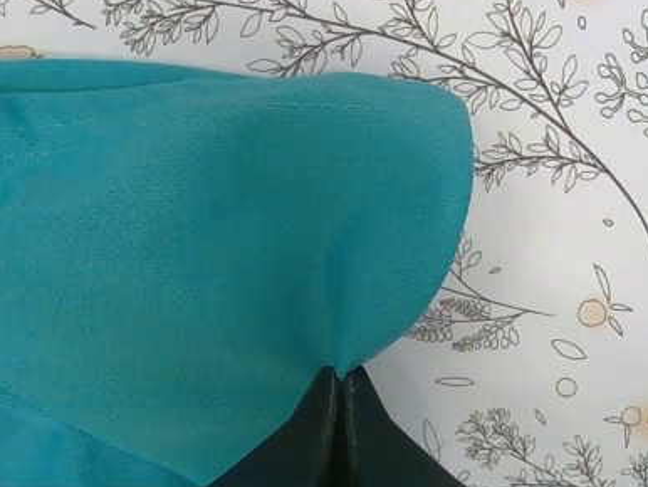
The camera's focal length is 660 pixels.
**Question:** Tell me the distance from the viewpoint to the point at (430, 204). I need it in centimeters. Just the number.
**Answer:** 15.3

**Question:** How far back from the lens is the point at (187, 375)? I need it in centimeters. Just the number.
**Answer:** 16.2

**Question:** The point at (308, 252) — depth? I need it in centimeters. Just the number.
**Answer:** 15.8

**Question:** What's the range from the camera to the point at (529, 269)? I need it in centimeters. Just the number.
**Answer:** 18.0

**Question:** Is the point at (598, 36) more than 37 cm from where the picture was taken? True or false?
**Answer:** False

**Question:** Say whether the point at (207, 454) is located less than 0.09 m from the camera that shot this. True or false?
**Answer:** False

